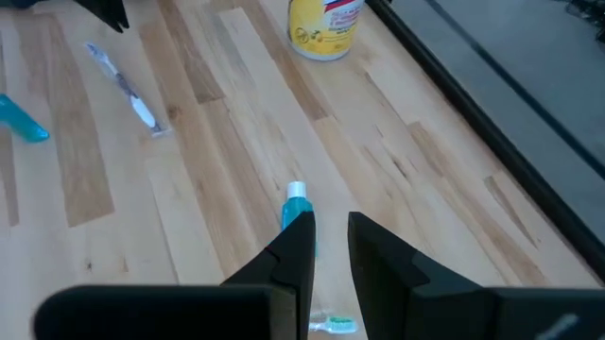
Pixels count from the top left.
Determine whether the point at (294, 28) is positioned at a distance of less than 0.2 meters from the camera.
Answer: Nope
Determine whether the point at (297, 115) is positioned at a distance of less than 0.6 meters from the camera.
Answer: Yep
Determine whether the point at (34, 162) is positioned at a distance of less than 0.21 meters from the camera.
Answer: Nope
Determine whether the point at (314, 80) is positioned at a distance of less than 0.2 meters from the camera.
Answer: Nope
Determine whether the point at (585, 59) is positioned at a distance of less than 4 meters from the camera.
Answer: Yep
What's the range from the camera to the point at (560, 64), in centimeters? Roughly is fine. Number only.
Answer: 210
